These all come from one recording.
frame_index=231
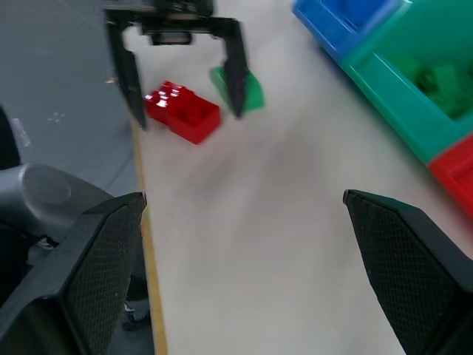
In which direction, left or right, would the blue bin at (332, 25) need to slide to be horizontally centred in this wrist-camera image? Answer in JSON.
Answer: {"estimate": "left"}
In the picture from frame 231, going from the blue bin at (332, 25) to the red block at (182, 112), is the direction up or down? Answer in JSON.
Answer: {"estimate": "down"}
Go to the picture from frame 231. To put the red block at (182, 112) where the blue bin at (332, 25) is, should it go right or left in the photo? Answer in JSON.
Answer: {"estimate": "right"}
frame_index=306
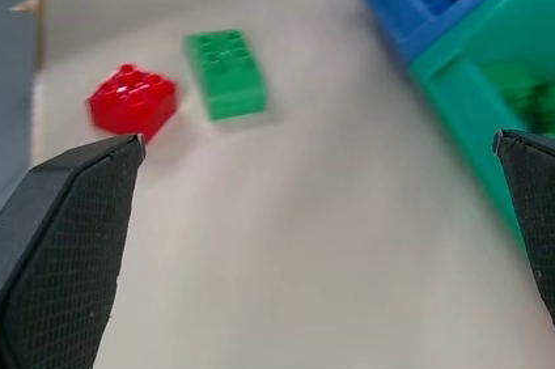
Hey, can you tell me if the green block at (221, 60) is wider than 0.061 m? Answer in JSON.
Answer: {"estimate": false}
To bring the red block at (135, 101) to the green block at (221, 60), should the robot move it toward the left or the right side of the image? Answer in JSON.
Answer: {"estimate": "right"}
